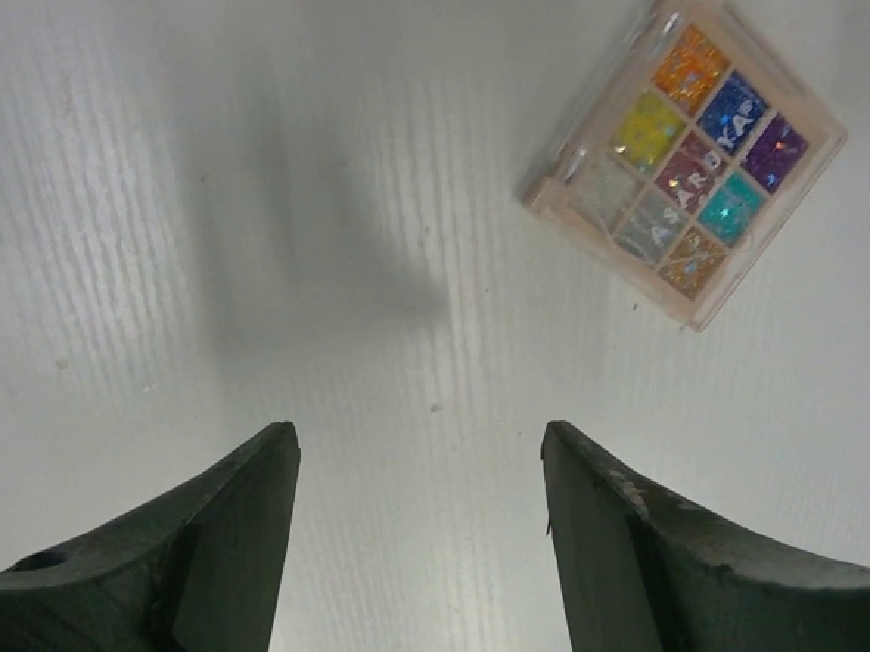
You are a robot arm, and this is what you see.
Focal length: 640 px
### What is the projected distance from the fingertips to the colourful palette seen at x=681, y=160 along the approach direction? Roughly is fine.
73 millimetres.

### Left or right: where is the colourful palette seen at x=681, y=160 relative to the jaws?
Right.

